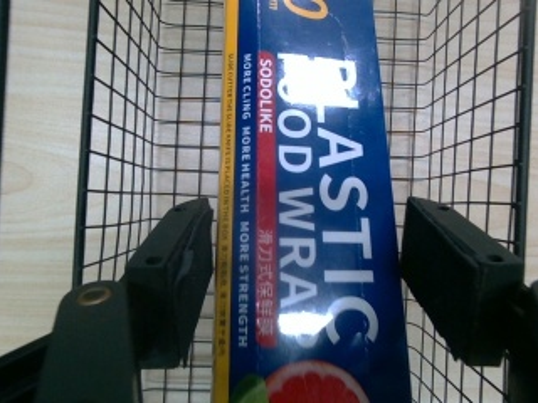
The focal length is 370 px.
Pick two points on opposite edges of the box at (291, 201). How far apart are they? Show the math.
True size ≈ 4.2 cm
Endpoints: (219, 201), (392, 201)
Size in the image = 392 - 219 = 173 px
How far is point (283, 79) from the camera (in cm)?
9.6
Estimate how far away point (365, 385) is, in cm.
7.6
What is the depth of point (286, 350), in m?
0.08
